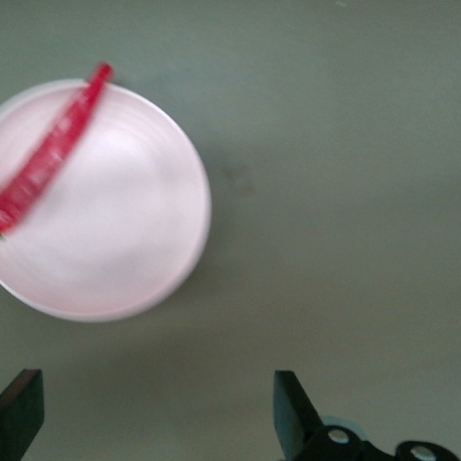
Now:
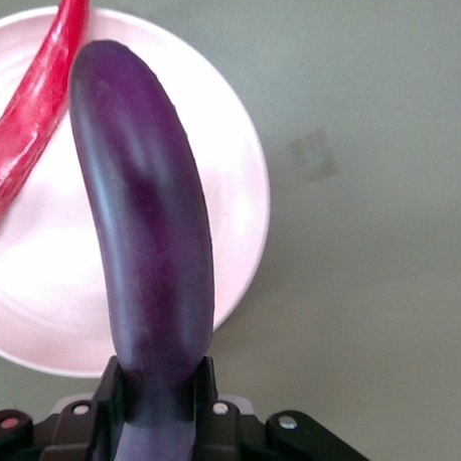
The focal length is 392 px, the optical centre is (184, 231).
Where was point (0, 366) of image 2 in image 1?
[17, 313]
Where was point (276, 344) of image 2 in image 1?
[210, 305]
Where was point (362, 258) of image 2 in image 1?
[269, 249]
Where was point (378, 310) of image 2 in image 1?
[279, 285]
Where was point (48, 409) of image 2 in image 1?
[49, 345]
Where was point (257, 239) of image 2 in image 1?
[199, 233]
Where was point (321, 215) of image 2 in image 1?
[244, 220]
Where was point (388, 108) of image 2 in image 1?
[289, 153]
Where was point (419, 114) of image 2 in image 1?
[308, 159]
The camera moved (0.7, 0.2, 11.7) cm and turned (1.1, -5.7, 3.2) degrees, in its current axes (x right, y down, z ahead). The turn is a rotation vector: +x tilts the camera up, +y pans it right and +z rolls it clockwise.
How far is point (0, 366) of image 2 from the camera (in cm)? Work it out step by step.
Match in image 1: (17, 313)
Lens distortion: small
With the camera's turn undone = (17, 313) rotated by (-1.1, 5.7, -3.2) degrees = (66, 326)
Shift in x = 66 - 0 = 66 px
Pixels from centre = 66 - 184 = -118 px
Depth = (focal length * move right - pixels from centre * move ahead) / shift = (392 * 0.7 - (-118) * 11.7) / 66 = (274.4 - (-1380.6)) / 66 = 1655 / 66 = 25.1 cm
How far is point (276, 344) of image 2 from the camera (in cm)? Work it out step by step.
Match in image 1: (210, 305)
Lens distortion: small
With the camera's turn undone = (210, 305) rotated by (-1.1, 5.7, -3.2) degrees = (254, 311)
Shift in y = 311 - 344 = -33 px
Pixels from centre = 311 - 231 = 80 px
Depth = (focal length * move down - pixels from centre * move ahead) / shift = (392 * 0.2 - 80 * 11.7) / (-33) = (78.4 - 936) / (-33) = -857.6 / (-33) = 26.0 cm
